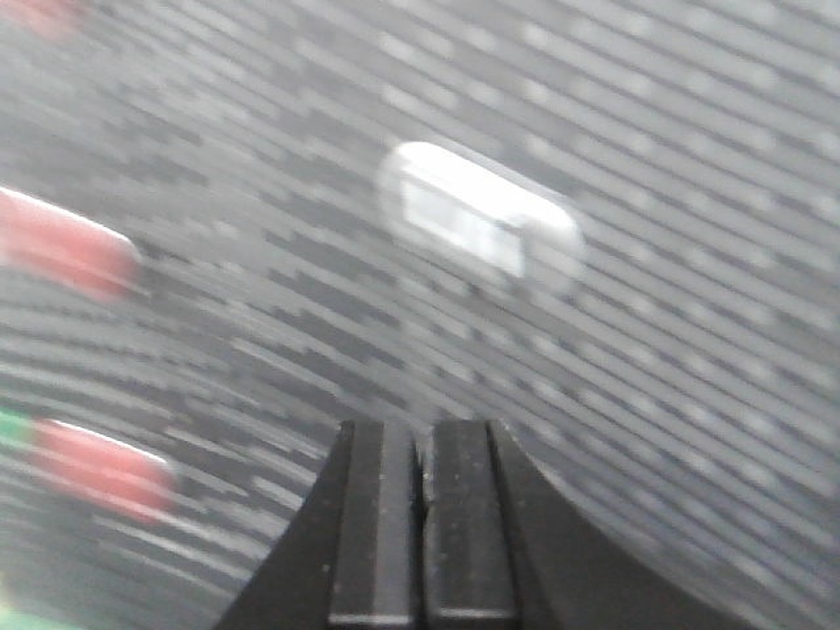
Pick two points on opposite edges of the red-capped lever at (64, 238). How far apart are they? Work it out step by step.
Actual size ≈ 3.1 cm
Opposite edges: (50, 278), (74, 214)
Apparent size = √((74 - 50)² + (278 - 214)²) = 68 px
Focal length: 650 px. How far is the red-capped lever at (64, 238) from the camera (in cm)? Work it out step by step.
Depth = focal length × actual size / apparent size = 650 × 3.1 / 68 = 29.6 cm
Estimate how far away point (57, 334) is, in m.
0.309
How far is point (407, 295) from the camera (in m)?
0.257
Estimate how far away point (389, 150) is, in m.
0.241
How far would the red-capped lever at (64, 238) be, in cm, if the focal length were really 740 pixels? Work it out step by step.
Depth = focal length × actual size / apparent size = 740 × 3.1 / 68 = 33.7 cm
